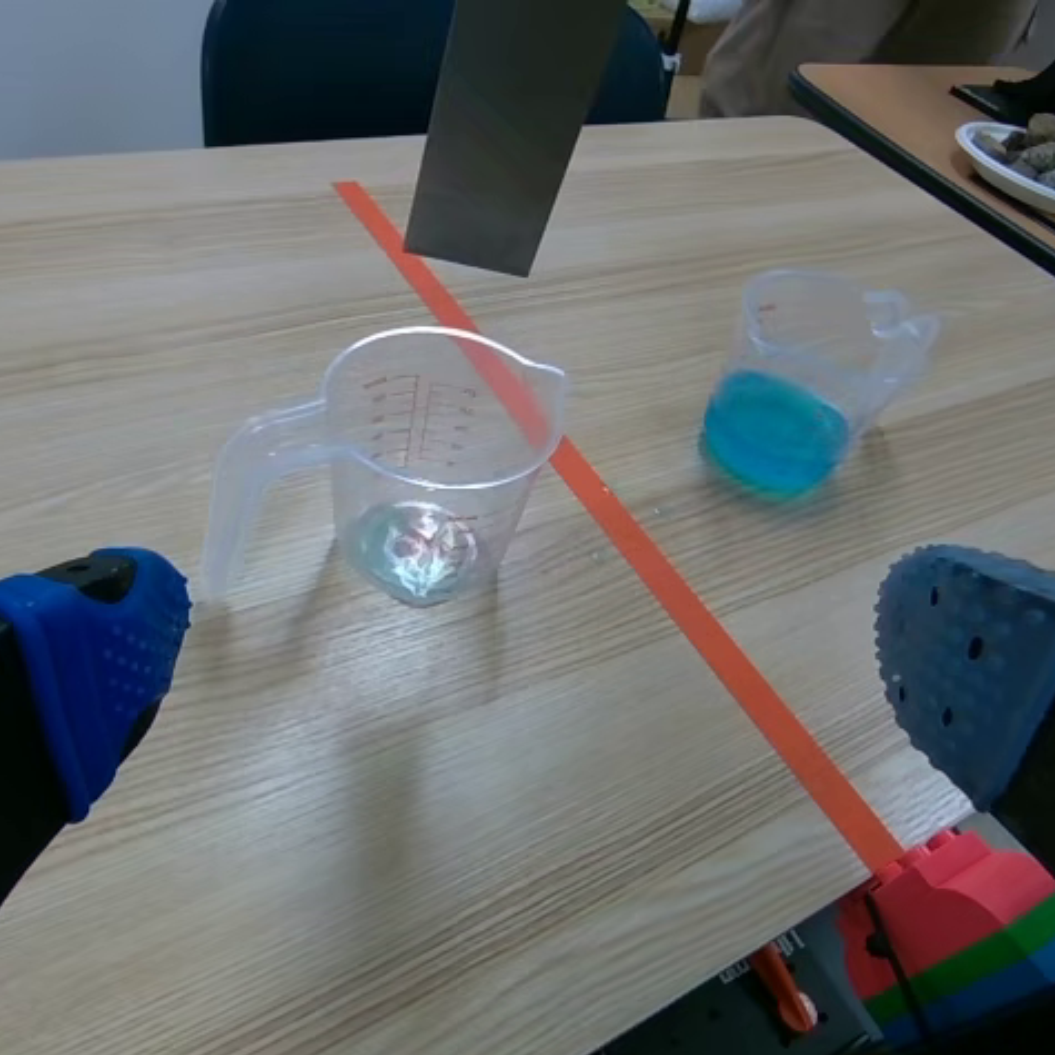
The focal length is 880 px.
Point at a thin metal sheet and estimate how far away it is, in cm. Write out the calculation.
Location: (525, 61)
Opposite edges: (435, 108), (576, 139)
Apparent size = sqrt((576 - 435)**2 + (139 - 108)**2) = 144 px
Real size ~ 3.3 cm
Depth = focal length * real size / apparent size = 880 * 3.3 / 144 = 20.2 cm
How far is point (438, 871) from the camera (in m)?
0.307
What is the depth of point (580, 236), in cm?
62.9
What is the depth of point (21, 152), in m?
1.097
